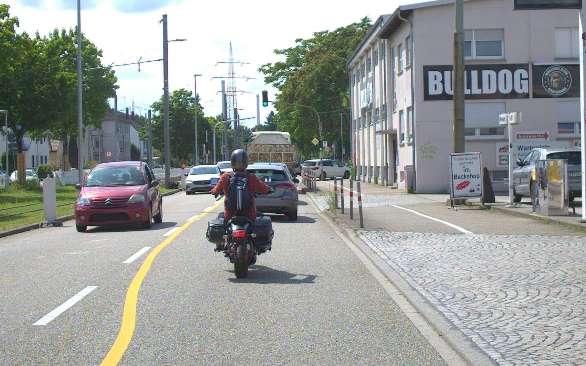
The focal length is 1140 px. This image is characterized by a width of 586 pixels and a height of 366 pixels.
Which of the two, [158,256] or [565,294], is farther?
[158,256]

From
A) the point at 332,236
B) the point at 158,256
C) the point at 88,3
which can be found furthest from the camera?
the point at 88,3

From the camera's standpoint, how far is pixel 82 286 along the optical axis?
13.5 m

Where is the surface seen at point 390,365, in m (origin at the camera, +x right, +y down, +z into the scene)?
(0.73, 1.37, 8.62)

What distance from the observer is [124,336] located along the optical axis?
9956mm

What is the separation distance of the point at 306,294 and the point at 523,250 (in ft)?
19.2

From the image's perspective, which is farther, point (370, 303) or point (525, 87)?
point (525, 87)

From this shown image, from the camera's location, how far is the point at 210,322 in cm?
1072

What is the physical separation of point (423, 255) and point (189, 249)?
400 cm

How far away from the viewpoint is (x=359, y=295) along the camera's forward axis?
1311 centimetres

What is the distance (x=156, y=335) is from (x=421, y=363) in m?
2.54

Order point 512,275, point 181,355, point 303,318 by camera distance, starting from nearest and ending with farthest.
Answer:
point 181,355
point 303,318
point 512,275

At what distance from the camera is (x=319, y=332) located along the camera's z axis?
10.3 m

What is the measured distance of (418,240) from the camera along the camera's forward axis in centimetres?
2046

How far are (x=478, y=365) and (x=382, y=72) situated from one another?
56.5 metres

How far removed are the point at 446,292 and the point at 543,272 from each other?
216 centimetres

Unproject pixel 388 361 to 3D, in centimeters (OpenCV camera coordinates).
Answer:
(74, 137, 882)

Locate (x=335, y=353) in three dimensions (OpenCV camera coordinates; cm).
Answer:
(34, 137, 924)

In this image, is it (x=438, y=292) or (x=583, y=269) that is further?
(x=583, y=269)

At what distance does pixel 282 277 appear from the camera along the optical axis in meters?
14.8

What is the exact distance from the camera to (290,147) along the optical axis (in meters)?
55.6

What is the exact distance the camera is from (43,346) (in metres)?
9.35

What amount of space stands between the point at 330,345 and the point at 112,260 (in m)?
8.17
